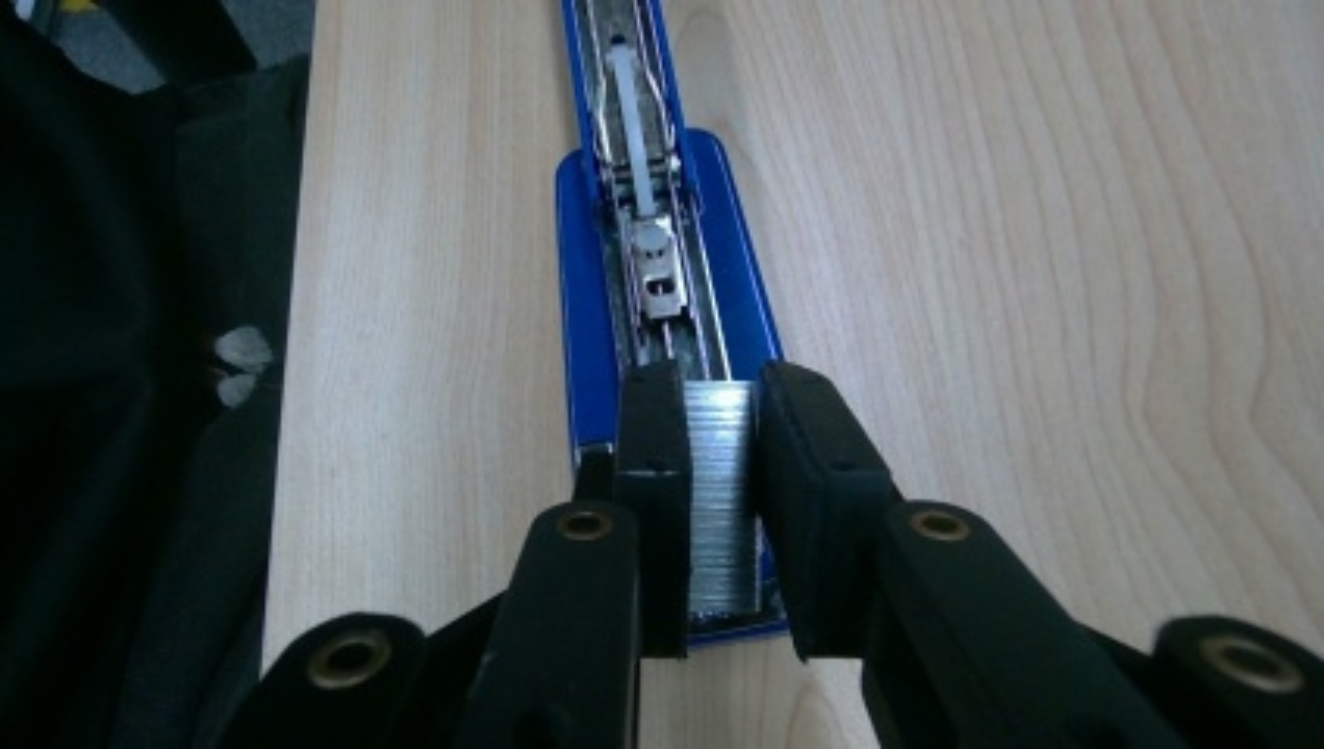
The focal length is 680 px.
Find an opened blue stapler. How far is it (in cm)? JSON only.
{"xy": [663, 248], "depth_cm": 15.5}
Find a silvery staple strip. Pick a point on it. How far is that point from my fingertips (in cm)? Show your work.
Where the fingertips would meet: pixel (714, 413), depth ≈ 11.2 cm
Silvery staple strip: pixel (719, 469), depth ≈ 9.7 cm
Ahead = object depth - fingertip depth = 9.7 - 11.2 = -1.5 cm
Right of the fingertips ≈ 0.0 cm
Down from the fingertips ≈ 0.7 cm
Distance = √(ahead² + right² + down²) = √((-1.5)² + 0.0² + 0.7²) = 1.7 cm
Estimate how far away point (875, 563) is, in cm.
7.4
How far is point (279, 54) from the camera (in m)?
1.02
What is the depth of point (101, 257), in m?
0.24
